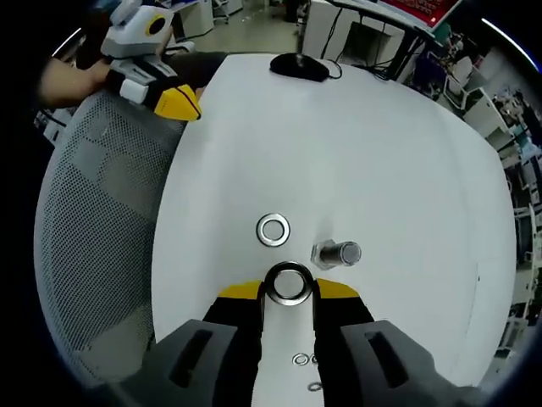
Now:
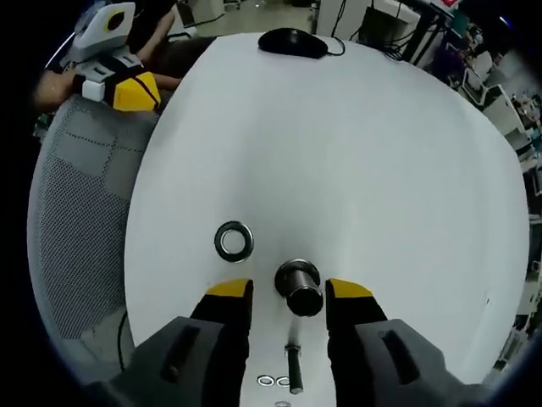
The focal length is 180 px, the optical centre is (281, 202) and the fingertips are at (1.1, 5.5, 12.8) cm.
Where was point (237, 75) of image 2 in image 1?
[255, 94]
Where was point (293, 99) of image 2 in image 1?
[306, 118]
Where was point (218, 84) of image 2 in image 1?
[240, 101]
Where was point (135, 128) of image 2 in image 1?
[162, 134]
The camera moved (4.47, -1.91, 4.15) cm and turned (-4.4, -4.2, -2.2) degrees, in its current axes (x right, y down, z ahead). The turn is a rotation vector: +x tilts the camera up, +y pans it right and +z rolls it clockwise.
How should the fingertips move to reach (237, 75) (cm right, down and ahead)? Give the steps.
In image 1: (255, 94)
Lens distortion: too large to triangulate
Depth by eye: about 19.7 cm
Right of the camera: about -6.1 cm
Down from the camera: about -17.7 cm
Offset = (right, down, depth) - fingertips = (-6.1, -17.7, 19.7) - (1.1, 5.5, 12.8) = (-7.2, -23.2, 6.9) cm
Would the fingertips close on that exact spot? no
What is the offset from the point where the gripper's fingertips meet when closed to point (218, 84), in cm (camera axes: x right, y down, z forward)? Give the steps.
In image 1: (240, 101)
Lens distortion: too large to triangulate
Depth by eye: about 19.4 cm
Right of the camera: about -8.6 cm
Down from the camera: about -16.1 cm
Offset = (right, down, depth) - fingertips = (-8.6, -16.1, 19.4) - (1.1, 5.5, 12.8) = (-9.7, -21.6, 6.6) cm
Would the fingertips close on that exact spot? no
